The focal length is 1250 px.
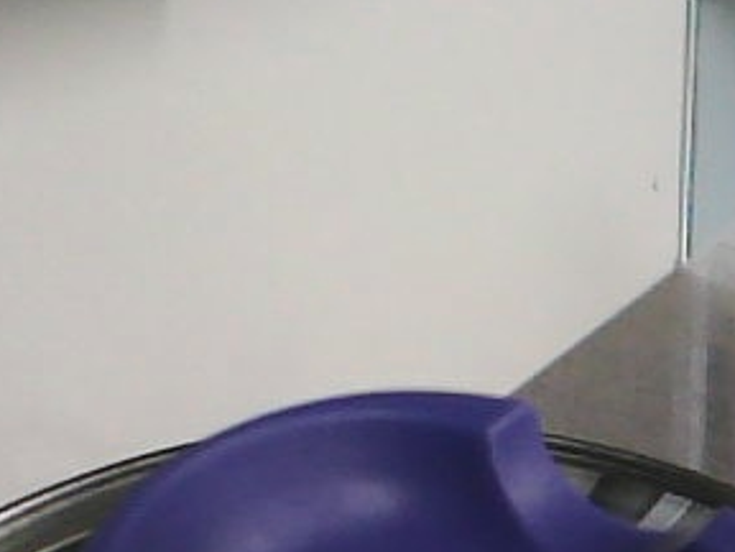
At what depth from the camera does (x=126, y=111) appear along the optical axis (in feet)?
1.37

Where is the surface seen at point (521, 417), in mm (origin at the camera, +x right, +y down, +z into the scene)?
(16, 15, 129)

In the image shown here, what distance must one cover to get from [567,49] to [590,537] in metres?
0.55

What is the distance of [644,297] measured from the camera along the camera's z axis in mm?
761

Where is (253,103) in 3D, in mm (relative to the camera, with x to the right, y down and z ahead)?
(-41, -63, 466)

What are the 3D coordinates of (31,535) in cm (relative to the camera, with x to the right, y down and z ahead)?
(-4.8, 3.7, 18.3)

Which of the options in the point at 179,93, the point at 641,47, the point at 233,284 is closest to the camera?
the point at 179,93

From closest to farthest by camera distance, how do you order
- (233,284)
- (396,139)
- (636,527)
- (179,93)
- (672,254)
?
(636,527) → (179,93) → (233,284) → (396,139) → (672,254)

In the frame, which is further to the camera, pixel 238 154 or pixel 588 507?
pixel 238 154

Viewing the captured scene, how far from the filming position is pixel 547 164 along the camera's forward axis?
0.65 m

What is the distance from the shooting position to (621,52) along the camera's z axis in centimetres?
69.0

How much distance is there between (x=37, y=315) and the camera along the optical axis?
405 mm

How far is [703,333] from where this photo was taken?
0.71 meters

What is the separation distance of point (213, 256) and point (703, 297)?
0.40m

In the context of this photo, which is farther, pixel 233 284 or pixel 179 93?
pixel 233 284

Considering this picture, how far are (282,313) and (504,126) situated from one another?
0.17 m

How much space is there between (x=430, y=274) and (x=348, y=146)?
0.09m

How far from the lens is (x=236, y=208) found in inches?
18.38

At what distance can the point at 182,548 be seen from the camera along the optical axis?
0.379 feet

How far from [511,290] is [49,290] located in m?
0.30

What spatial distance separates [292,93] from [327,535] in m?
0.37

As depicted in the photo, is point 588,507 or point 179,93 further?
point 179,93

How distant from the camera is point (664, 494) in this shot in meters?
0.20
